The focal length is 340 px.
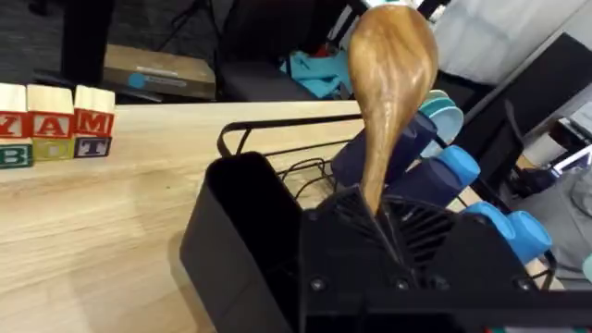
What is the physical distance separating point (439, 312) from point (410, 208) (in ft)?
0.241

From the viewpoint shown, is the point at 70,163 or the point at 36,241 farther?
the point at 70,163

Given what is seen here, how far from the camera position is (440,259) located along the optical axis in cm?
13.2

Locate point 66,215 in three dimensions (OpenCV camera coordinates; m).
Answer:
(-0.188, 0.038, 0.279)

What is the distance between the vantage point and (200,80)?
6.496 ft

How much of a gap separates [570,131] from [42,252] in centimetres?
221.2

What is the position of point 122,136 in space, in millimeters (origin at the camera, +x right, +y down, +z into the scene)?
(-184, -36, 363)

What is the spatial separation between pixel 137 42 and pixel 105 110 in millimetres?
2167

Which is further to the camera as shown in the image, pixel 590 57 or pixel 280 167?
pixel 590 57

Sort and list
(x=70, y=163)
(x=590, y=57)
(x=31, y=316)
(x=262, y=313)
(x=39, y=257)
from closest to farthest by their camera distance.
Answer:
(x=262, y=313)
(x=31, y=316)
(x=39, y=257)
(x=70, y=163)
(x=590, y=57)

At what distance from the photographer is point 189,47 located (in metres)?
2.408

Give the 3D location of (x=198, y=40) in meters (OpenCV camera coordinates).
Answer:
(-0.714, -0.976, 2.537)

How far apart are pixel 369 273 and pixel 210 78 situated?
6.882 feet

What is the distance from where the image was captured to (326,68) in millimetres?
2197

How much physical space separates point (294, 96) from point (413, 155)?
4.588ft

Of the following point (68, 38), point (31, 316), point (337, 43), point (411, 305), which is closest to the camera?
point (411, 305)

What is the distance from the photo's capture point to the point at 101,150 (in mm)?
326

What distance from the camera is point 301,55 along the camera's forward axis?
225.2cm

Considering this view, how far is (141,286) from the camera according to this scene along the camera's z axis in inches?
10.71

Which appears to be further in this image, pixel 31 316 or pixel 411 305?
pixel 31 316

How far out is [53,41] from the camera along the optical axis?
1714 millimetres

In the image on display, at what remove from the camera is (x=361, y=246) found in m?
0.137

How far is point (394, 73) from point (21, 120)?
0.275m
